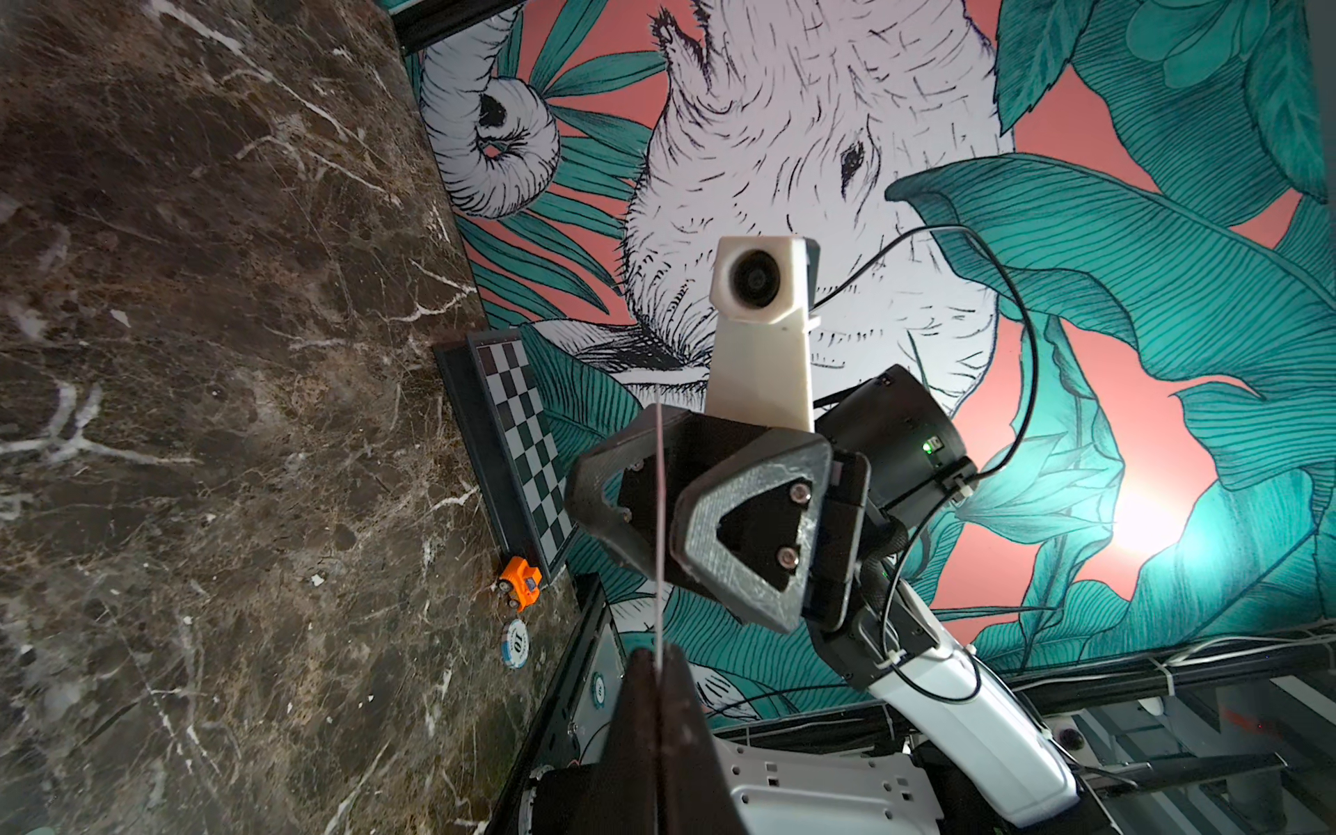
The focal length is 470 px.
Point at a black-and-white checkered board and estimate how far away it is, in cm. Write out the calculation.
Position in the image: (508, 375)
Endpoints: (496, 341), (563, 543)
Span in the image = √((563 − 496)² + (543 − 341)²) = 213 px
Real span ≈ 22.4 cm
Distance = focal length × real span ÷ span in the image = 470 × 22.4 ÷ 213 = 49.4 cm
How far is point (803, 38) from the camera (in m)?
0.555
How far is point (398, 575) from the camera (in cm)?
34.2
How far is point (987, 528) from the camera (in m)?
0.628
